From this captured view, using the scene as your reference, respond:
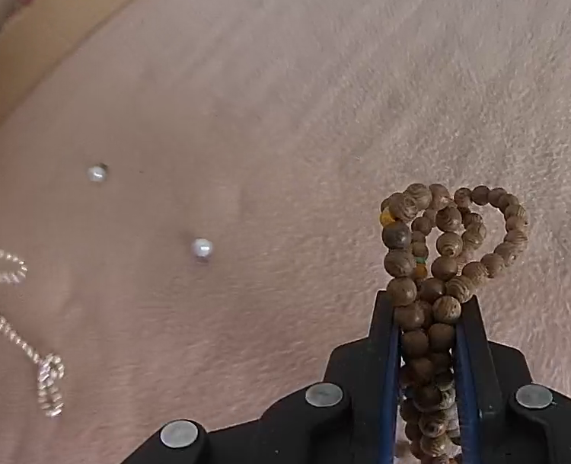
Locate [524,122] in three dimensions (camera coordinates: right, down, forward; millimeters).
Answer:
(120, -55, 210)

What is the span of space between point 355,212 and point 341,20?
0.136 metres

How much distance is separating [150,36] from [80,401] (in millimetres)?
242

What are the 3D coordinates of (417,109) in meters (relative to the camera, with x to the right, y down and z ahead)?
(0.067, -0.064, 0.229)

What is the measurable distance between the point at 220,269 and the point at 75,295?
0.088 meters

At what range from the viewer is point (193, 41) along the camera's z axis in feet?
0.969

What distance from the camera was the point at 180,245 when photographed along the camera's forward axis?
23.0cm

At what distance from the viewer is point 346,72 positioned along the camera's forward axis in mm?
251

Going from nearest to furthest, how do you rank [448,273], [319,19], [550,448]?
[550,448] → [448,273] → [319,19]

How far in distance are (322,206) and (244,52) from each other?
12.3 cm

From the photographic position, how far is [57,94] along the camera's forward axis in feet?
1.027

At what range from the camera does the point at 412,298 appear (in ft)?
0.376

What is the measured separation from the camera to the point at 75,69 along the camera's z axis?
32.0 cm

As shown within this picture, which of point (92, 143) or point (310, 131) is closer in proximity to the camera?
point (310, 131)

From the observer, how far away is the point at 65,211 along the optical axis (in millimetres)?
261

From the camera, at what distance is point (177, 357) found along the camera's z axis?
8.18 inches

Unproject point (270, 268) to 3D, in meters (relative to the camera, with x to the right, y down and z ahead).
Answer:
(-0.007, 0.016, 0.213)

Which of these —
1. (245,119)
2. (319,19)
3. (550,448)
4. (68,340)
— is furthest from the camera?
(319,19)

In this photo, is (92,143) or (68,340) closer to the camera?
(68,340)

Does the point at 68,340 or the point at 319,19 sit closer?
the point at 68,340

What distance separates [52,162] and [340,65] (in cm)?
19.7

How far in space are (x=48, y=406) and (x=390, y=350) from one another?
20.4 centimetres

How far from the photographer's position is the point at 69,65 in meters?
0.325
